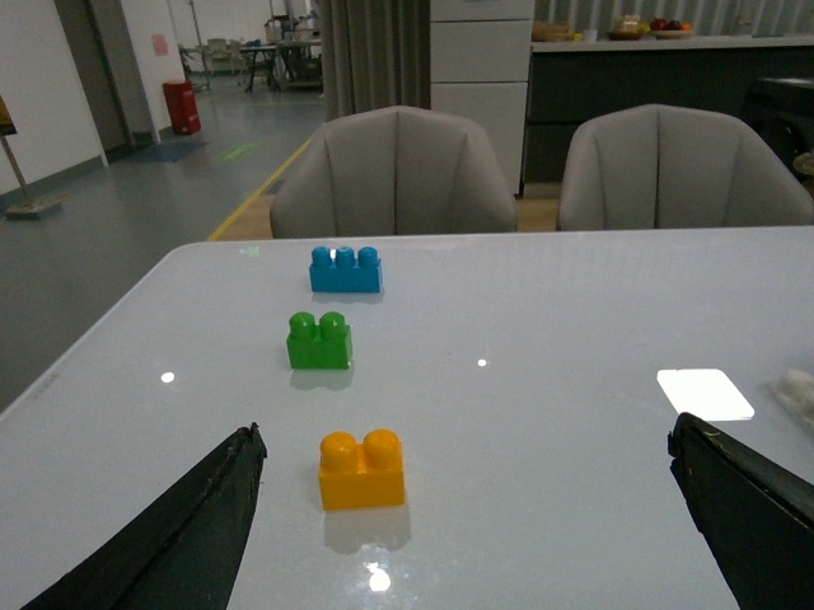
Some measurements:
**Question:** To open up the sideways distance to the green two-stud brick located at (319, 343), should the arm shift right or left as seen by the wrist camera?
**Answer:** right

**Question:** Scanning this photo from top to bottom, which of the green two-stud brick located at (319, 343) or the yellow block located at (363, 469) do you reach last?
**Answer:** the yellow block

